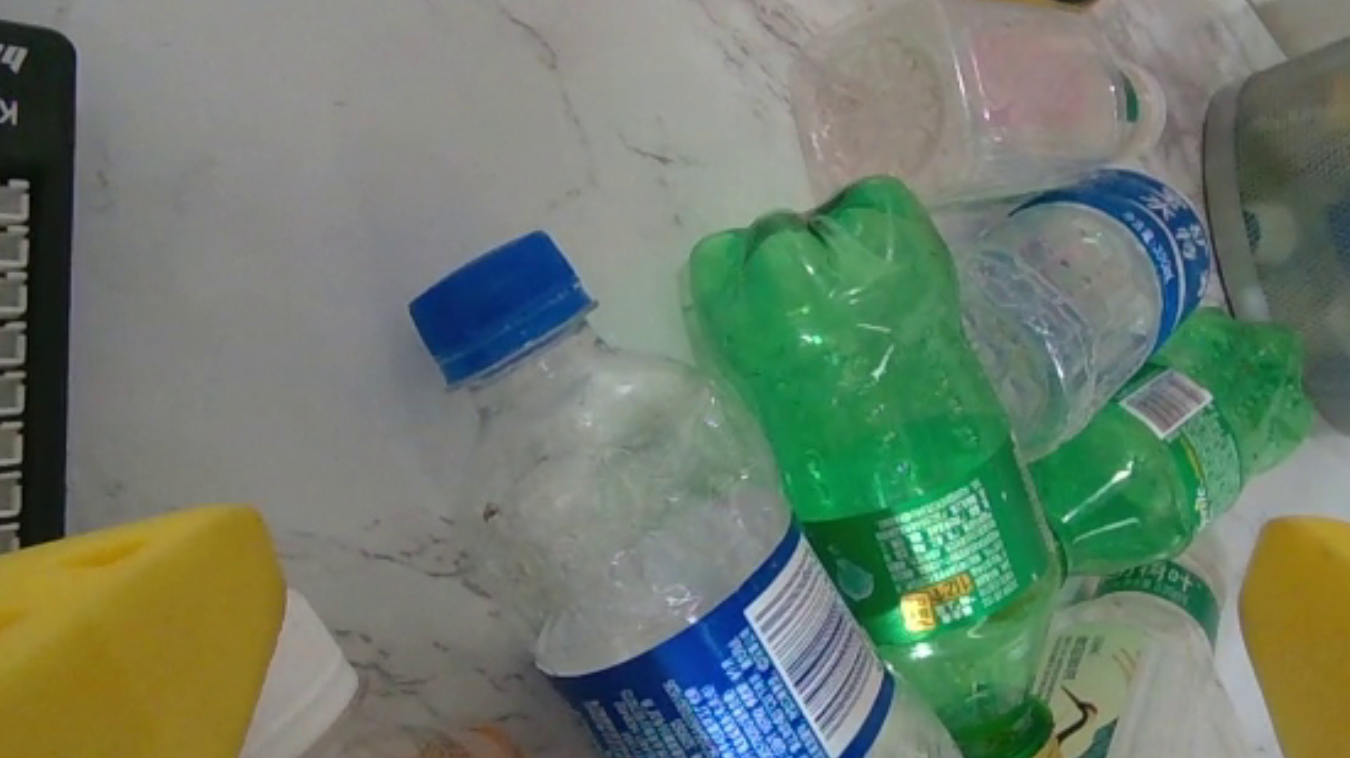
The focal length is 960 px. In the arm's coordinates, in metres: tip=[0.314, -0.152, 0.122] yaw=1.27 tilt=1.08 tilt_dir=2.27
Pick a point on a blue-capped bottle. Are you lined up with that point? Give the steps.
Blue-capped bottle: pixel (744, 715)
Spot straight below the gripper: (324, 564)
Error right in the image ≈ 0.055 m
Error up in the image ≈ -0.024 m
Image right, in the arm's axes = (cos(yaw), sin(yaw)) = (cos(1.27), sin(1.27)) = (0.296, 0.955)
Image up, in the arm's axes = (-sin(yaw), cos(yaw)) = (-0.955, 0.296)
Move = error right * image right + error up * image up = 0.055 * (0.296, 0.955) + (-0.024) * (-0.955, 0.296) = (0.039, 0.045) m
Goal = tip + move = (0.314, -0.152) + (0.039, 0.045) = (0.353, -0.107) m
Length of the move = sqrt(0.039^2 + 0.045^2) = 0.060 m
Lined up (within 0.02 m)? 0.060 >= 0.02, so no
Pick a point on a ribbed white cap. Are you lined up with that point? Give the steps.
Ribbed white cap: pixel (308, 685)
Spot straight below the gripper: (324, 564)
Error right in the image ≈ -0.016 m
Error up in the image ≈ -0.016 m
Image right, in the arm's axes = (cos(yaw), sin(yaw)) = (cos(1.27), sin(1.27)) = (0.296, 0.955)
Image up, in the arm's axes = (-sin(yaw), cos(yaw)) = (-0.955, 0.296)
Move = error right * image right + error up * image up = -0.016 * (0.296, 0.955) + (-0.016) * (-0.955, 0.296) = (0.011, -0.020) m
Goal = tip + move = (0.314, -0.152) + (0.011, -0.020) = (0.325, -0.172) m
Length of the move = sqrt(0.011^2 + (-0.020)^2) = 0.023 m
Lined up (within 0.02 m)? 0.023 >= 0.02, so no
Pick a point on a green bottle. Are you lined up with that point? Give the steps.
Green bottle: pixel (828, 310)
Spot straight below the gripper: (324, 564)
Error right in the image ≈ 0.082 m
Error up in the image ≈ 0.055 m
Image right, in the arm's axes = (cos(yaw), sin(yaw)) = (cos(1.27), sin(1.27)) = (0.296, 0.955)
Image up, in the arm's axes = (-sin(yaw), cos(yaw)) = (-0.955, 0.296)
Move = error right * image right + error up * image up = 0.082 * (0.296, 0.955) + 0.055 * (-0.955, 0.296) = (-0.028, 0.095) m
Goal = tip + move = (0.314, -0.152) + (-0.028, 0.095) = (0.286, -0.057) m
Length of the move = sqrt((-0.028)^2 + 0.095^2) = 0.099 m
Lined up (within 0.02 m)? 0.099 >= 0.02, so no
